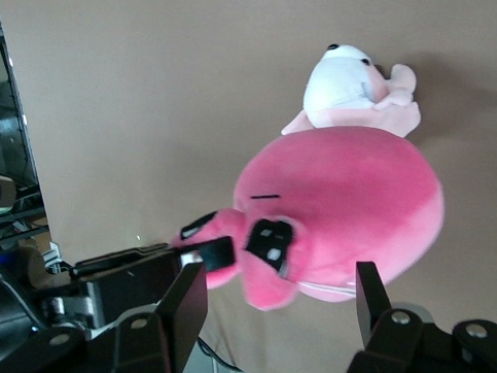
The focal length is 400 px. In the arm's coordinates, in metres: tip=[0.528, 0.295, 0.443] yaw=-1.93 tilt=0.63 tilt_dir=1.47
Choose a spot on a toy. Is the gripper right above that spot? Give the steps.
Toy: at (355, 199)
Spot straight below the gripper: (355, 215)
Gap right in the image: about -0.006 m
Gap up in the image: about 0.004 m
Image right, in the arm's axes = (cos(yaw), sin(yaw)) = (cos(-1.93), sin(-1.93)) = (-0.352, -0.936)
Image up, in the arm's axes = (-sin(yaw), cos(yaw)) = (0.936, -0.352)
Move = gap right * image right + gap up * image up = -0.006 * (-0.352, -0.936) + 0.004 * (0.936, -0.352) = (0.006, 0.004) m
New position = tip + move = (0.528, 0.295) + (0.006, 0.004) = (0.534, 0.299) m
Distance to move = sqrt(0.006^2 + 0.004^2) = 0.007 m
Lined up (within 0.02 m)? 0.007 < 0.02, so yes
